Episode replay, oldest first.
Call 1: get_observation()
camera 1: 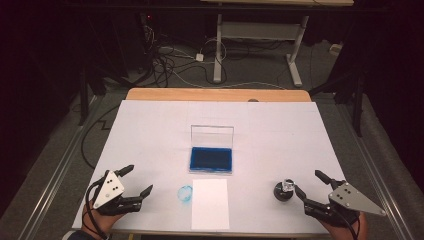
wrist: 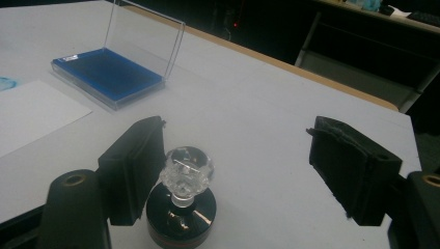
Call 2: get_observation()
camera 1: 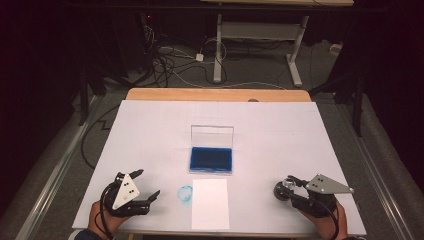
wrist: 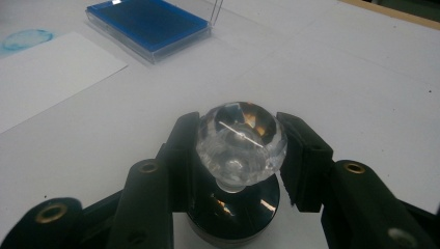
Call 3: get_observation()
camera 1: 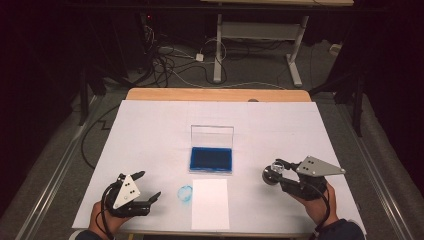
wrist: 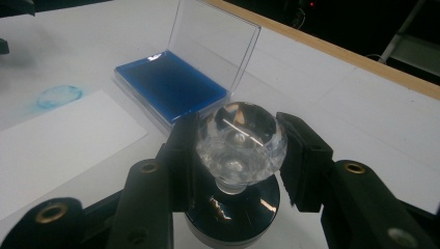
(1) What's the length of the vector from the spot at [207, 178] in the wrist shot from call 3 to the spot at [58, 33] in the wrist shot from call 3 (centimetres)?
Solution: 43.9 centimeters.
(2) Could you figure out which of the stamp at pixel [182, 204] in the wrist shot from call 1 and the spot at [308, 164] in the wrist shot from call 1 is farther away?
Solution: The spot at [308, 164] in the wrist shot from call 1.
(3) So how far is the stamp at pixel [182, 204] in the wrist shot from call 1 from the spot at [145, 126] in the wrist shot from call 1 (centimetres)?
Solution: 9.2 centimeters.
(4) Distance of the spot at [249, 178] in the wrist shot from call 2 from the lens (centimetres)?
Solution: 7.6 centimeters.
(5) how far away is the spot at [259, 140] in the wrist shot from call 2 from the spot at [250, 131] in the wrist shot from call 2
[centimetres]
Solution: 0.5 centimeters.
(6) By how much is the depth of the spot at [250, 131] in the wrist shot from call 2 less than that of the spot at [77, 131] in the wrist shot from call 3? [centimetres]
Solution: 15.8 centimeters.
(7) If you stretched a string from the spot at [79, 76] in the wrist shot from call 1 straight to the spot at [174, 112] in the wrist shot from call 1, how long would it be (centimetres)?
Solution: 13.8 centimeters.
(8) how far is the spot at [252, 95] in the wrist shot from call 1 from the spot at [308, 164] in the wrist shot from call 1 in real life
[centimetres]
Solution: 15.1 centimeters.
